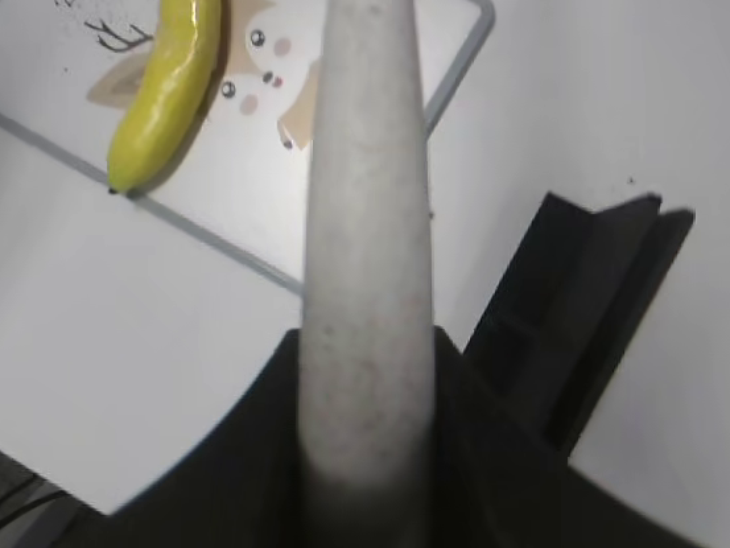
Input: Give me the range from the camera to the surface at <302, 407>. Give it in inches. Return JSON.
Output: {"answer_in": 3.5}
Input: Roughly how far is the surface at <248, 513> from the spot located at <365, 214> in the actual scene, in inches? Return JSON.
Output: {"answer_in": 1.4}
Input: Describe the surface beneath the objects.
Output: a plain white tabletop
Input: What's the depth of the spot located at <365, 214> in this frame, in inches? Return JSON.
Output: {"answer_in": 3.1}
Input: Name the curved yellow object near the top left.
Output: a toy banana
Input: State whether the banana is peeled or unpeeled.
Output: The banana is unpeeled.
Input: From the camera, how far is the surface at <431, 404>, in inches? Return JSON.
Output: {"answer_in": 3.5}
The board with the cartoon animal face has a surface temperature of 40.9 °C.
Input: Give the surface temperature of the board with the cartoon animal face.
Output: 40.9 °C
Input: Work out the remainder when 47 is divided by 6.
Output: 5
